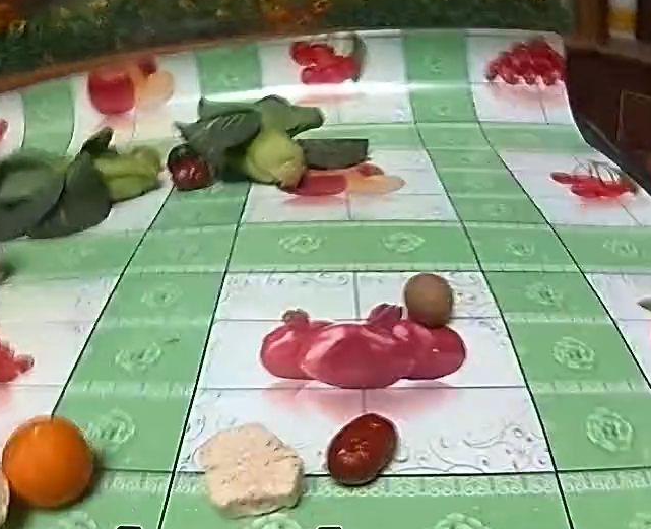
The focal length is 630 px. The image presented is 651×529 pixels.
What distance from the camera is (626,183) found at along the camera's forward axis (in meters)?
0.443

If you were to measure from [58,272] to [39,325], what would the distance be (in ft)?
0.193

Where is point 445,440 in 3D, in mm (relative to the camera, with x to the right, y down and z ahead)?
(45, 62, 220)

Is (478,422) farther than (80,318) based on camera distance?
No

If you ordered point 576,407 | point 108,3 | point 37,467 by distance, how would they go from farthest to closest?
1. point 108,3
2. point 576,407
3. point 37,467

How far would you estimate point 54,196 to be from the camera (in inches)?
15.96

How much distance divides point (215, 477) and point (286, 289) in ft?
0.463

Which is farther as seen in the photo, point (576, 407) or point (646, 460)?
point (576, 407)

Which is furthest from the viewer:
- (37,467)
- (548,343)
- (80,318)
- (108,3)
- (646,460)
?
(108,3)

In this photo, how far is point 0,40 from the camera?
4.024ft

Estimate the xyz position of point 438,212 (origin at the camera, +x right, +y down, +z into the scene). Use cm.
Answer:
(7.2, -3.4, 39.8)

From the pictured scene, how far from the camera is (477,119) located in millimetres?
562

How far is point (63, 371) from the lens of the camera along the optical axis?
0.261 metres

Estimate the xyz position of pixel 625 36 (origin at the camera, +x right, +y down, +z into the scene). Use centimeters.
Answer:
(76.8, -60.5, 139.5)

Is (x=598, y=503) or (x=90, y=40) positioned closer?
(x=598, y=503)

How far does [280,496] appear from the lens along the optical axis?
0.185 meters

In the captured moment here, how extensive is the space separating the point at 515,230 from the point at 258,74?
319mm

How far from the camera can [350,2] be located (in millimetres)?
1283

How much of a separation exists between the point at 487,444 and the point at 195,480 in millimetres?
106

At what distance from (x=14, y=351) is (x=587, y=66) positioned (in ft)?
4.399

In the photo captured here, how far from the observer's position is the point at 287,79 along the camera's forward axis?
0.584 meters

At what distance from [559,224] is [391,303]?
0.148 metres

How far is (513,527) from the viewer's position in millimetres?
183
